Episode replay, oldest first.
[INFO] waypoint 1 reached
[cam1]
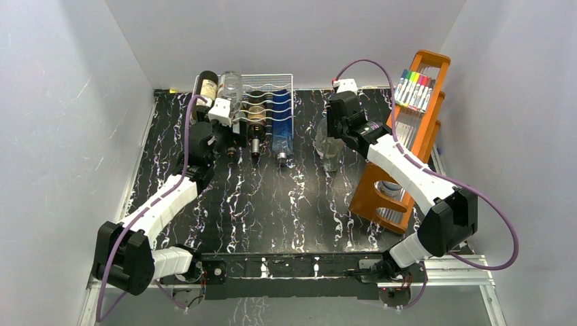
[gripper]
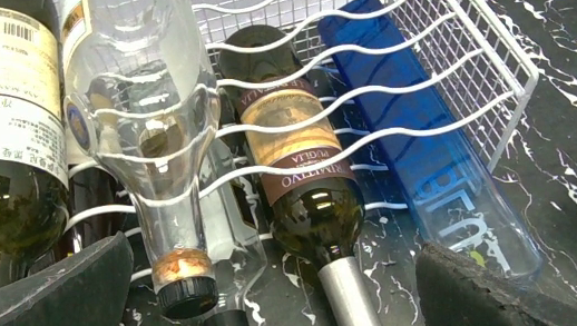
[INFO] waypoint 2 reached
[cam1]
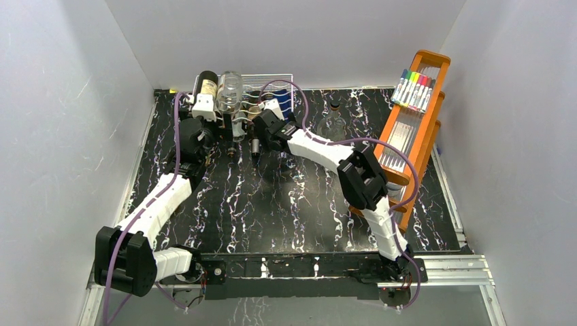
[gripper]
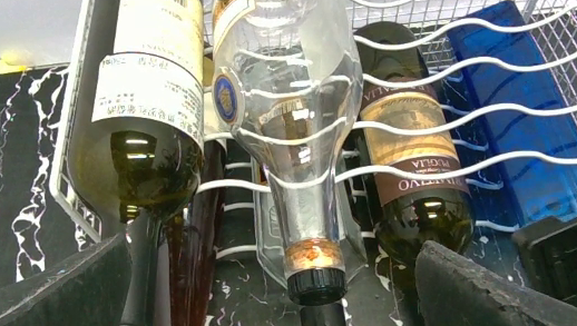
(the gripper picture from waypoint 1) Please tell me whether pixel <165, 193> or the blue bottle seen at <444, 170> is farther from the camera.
The blue bottle seen at <444, 170>.
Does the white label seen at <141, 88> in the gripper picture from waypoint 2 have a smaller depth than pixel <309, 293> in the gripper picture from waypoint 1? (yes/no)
Yes.
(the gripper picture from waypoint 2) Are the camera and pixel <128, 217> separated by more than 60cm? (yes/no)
No.
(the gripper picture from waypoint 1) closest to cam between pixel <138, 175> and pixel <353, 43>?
Pixel <138, 175>.
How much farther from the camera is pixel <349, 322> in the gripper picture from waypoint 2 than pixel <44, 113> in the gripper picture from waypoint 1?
8.4cm.
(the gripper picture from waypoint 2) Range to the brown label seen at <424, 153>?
34.5cm.
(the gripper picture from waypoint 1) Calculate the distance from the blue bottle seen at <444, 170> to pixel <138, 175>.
21.3cm.
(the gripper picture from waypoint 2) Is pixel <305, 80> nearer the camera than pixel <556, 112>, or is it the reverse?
Pixel <305, 80>.
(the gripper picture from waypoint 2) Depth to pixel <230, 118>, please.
27.5cm.
